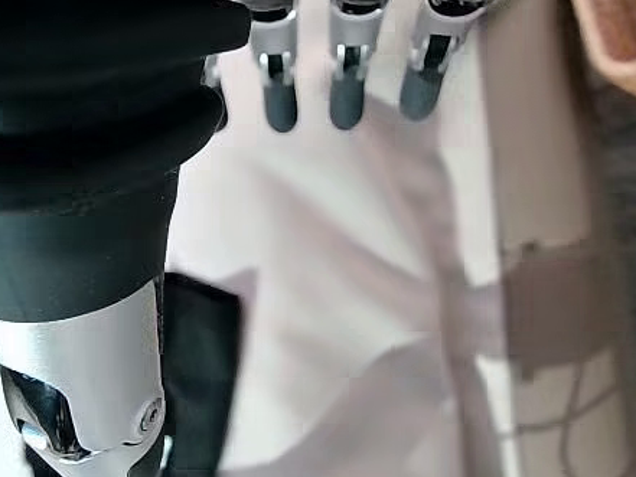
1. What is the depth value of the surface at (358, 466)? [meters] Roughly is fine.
I'd say 0.33 meters.
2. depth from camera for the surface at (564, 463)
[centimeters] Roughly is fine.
I'd say 35 centimeters.
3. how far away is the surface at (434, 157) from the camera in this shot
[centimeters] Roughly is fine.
Approximately 41 centimeters.
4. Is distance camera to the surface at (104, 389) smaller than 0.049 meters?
no
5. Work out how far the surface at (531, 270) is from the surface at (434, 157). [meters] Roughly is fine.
0.12 meters or so.
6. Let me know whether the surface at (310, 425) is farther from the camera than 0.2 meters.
yes
